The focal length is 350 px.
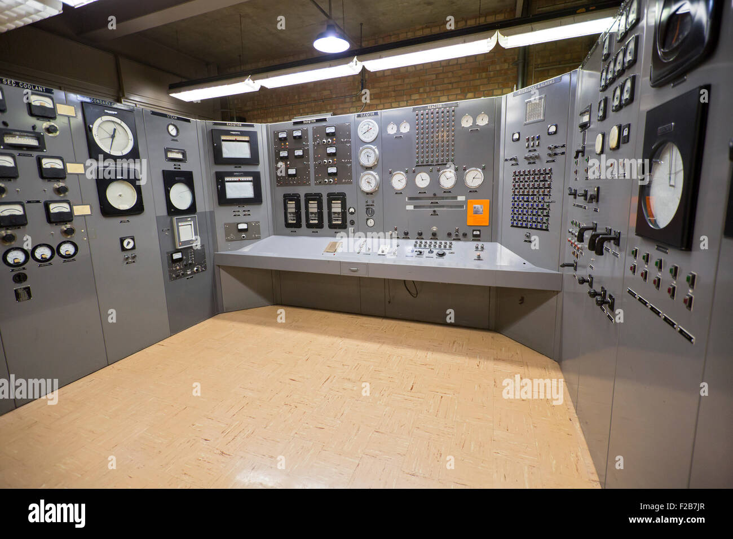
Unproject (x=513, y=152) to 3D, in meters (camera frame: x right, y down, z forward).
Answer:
(1.37, -1.08, 3.27)

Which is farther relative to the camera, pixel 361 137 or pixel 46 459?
pixel 361 137

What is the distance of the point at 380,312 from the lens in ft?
14.0

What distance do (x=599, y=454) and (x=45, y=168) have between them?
4.17 m

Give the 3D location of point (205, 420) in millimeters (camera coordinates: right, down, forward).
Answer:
(-1108, 1042, 2424)

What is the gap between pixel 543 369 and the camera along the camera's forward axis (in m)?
2.96

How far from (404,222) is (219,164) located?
236 centimetres

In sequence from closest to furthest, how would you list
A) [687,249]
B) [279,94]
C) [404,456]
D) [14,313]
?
[687,249], [404,456], [14,313], [279,94]

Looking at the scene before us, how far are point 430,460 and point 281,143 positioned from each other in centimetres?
387

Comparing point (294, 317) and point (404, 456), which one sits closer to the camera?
point (404, 456)

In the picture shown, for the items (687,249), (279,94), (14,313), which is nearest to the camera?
(687,249)

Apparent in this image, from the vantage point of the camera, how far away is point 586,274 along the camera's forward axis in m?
2.19

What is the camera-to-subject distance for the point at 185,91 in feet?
16.2

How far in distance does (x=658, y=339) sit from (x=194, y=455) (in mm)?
2380

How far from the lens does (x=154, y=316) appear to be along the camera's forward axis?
12.1 ft

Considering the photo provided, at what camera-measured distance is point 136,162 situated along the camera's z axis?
11.2ft

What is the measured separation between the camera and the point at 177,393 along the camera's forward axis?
9.12 ft

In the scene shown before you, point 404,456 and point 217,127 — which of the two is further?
point 217,127

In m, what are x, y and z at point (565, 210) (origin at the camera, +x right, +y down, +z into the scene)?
(1.57, -0.47, 2.78)

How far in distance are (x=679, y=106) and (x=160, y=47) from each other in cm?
738

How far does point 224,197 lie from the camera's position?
433 centimetres

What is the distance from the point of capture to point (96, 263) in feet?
10.2

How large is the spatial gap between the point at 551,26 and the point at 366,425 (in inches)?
139
